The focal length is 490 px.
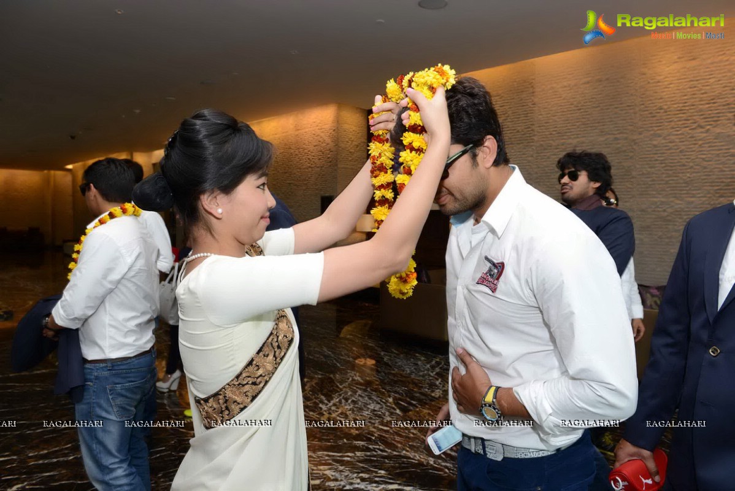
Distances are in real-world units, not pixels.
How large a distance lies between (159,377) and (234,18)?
4.13 meters

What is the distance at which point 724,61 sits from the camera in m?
5.71

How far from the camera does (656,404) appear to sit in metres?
1.57

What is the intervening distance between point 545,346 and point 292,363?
0.71 m

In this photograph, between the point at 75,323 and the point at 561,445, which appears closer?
the point at 561,445

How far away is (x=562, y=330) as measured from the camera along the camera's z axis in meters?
1.23

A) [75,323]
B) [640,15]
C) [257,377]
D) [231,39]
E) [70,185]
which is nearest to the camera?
[257,377]

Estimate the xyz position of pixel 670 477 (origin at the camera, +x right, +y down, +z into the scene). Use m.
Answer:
(0.95, 0.72, 1.52)

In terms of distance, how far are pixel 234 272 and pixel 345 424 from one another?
3.09m

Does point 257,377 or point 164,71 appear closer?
point 257,377

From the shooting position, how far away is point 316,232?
1.78 m

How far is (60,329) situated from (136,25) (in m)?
4.94

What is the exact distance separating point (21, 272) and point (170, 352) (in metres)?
12.0

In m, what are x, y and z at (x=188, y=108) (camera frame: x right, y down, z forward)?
(-4.02, -3.07, 10.97)

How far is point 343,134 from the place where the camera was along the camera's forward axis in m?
11.0

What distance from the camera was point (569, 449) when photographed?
1.43 metres

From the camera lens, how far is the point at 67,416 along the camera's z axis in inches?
163

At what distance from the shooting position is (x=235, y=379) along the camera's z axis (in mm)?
1311

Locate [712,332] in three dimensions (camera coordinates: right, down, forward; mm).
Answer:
(996, 250, 1408)

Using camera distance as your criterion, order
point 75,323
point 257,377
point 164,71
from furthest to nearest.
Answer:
point 164,71
point 75,323
point 257,377

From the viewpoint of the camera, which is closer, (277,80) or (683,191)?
(683,191)

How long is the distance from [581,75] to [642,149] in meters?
1.39

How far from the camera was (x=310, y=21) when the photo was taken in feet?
19.3
